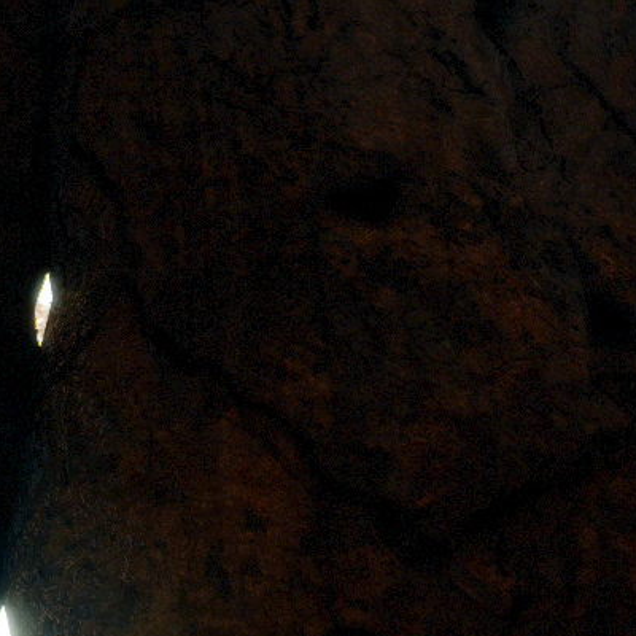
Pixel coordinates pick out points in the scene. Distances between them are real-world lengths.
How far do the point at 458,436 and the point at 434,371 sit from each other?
193 mm

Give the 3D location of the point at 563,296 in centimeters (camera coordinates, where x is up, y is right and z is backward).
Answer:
(6, 80, -184)

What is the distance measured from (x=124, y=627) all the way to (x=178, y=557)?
19 centimetres

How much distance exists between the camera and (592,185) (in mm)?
2273

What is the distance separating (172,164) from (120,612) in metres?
1.25

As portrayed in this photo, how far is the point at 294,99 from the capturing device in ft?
5.65

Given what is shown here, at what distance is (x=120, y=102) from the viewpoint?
63.7 inches

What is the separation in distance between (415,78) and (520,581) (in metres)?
1.62

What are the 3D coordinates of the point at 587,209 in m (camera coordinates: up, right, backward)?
(0.43, 1.06, -2.25)

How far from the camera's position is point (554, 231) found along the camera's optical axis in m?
2.17

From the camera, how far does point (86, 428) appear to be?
4.29ft

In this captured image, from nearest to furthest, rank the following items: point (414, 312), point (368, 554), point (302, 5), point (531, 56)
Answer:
point (368, 554) < point (414, 312) < point (302, 5) < point (531, 56)

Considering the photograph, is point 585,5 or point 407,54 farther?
point 585,5

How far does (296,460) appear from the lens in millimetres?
1252

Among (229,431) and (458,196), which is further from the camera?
(458,196)

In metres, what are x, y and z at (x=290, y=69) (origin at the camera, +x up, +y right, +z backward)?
(0.83, -0.11, -1.75)

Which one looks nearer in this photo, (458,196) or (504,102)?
(458,196)

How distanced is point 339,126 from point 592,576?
1.44 meters

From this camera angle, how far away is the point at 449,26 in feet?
6.49

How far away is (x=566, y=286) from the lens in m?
1.94

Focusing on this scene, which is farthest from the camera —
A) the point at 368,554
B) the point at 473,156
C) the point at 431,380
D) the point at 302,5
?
the point at 473,156

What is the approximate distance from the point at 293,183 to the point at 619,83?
156cm

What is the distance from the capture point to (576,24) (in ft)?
7.38
